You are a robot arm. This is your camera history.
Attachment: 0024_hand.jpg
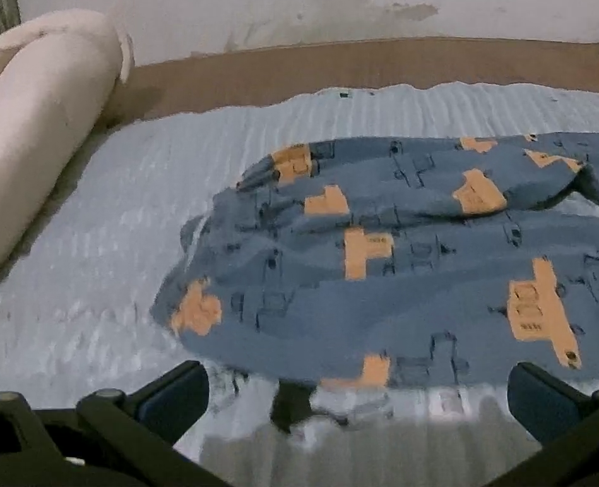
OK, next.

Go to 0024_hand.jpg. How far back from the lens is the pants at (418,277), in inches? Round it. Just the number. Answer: 12
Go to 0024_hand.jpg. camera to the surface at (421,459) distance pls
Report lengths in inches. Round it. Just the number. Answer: 8
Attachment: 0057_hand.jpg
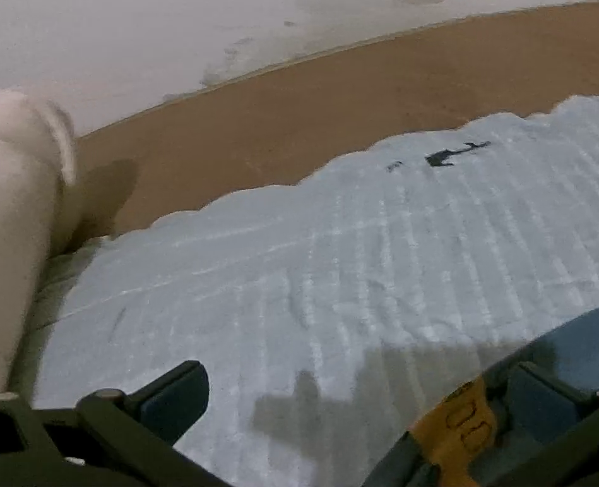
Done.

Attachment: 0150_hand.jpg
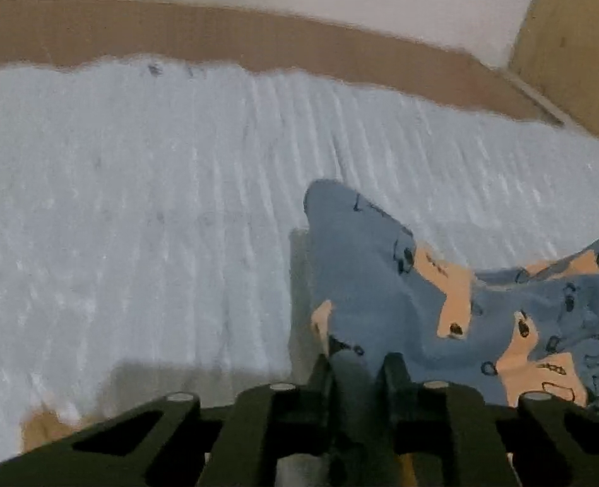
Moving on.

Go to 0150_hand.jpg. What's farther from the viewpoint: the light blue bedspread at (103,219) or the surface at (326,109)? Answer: surface at (326,109)
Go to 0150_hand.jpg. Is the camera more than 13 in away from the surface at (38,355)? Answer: No
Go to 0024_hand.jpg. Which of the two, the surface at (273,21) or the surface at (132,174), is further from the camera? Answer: surface at (273,21)
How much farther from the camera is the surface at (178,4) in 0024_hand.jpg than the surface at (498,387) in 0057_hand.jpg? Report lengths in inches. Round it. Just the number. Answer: 48
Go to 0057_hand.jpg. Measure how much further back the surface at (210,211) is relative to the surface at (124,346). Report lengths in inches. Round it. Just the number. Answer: 6
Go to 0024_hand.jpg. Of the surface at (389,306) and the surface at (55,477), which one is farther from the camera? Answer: surface at (389,306)
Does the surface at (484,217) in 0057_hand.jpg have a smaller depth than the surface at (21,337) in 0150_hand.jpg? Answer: No
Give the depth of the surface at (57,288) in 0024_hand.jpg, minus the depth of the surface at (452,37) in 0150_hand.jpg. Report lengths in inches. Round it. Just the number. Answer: -36
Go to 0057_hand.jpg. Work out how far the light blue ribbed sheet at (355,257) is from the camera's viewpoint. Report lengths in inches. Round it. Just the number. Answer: 13
